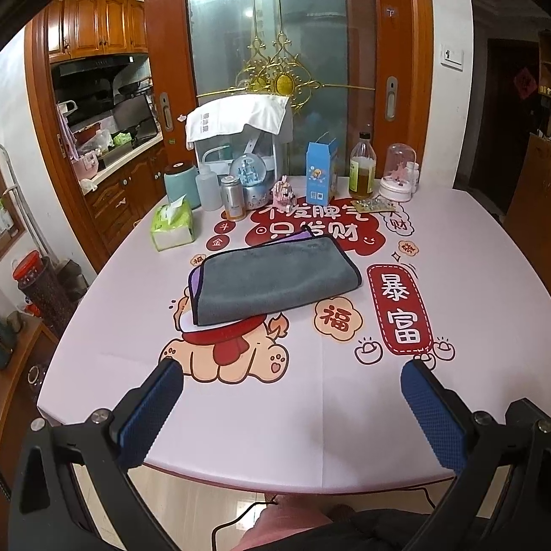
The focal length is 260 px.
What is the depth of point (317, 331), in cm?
41.2
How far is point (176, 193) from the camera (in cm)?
67.1
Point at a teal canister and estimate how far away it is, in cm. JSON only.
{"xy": [181, 175], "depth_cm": 63.9}
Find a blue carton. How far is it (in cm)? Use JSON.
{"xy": [322, 151], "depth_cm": 58.5}
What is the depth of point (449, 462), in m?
0.060
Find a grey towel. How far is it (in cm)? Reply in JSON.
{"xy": [303, 268], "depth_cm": 49.6}
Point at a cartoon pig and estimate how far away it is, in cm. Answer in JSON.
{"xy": [228, 352], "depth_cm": 39.0}
